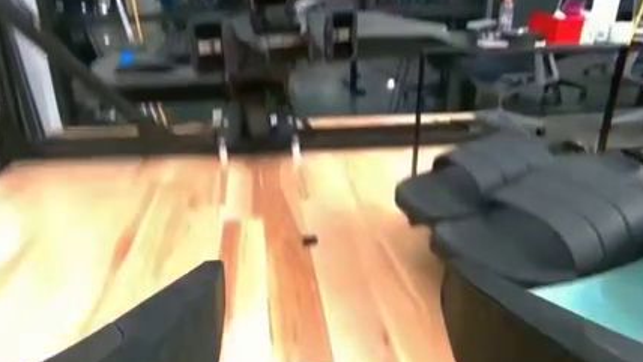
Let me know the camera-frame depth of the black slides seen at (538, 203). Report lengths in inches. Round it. 14 inches.
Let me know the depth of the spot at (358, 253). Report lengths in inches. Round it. 18 inches.
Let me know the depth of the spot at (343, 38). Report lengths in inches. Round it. 22 inches.
